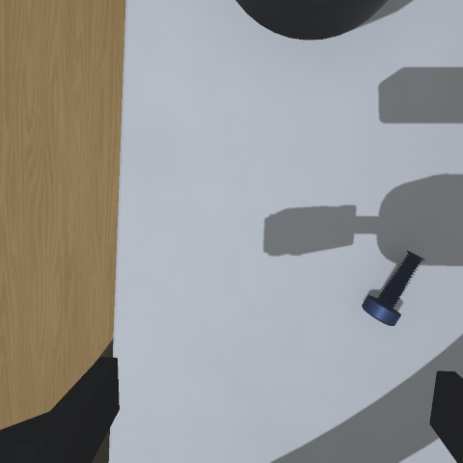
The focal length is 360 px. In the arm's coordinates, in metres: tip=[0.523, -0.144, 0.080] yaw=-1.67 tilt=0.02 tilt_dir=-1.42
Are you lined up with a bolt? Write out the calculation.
Bolt: pixel (393, 292)
Spot straight below the gripper: (254, 267)
Offset right in the image ~ 0.085 m
Offset up in the image ~ -0.010 m
Image right, in the arm's axes = (cos(yaw), sin(yaw)) = (cos(-1.67), sin(-1.67)) = (-0.099, -0.995)
Image up, in the arm's axes = (-sin(yaw), cos(yaw)) = (0.995, -0.099)
Move = offset right * image right + offset up * image up = 0.085 * (-0.099, -0.995) + (-0.010) * (0.995, -0.099) = (-0.018, -0.084) m
Goal = tip + move = (0.523, -0.144) + (-0.018, -0.084) = (0.505, -0.228) m
Distance to move = sqrt((-0.018)**2 + (-0.084)**2) = 0.086 m
Lined up (within 0.02 m)? 0.086 >= 0.02, so no
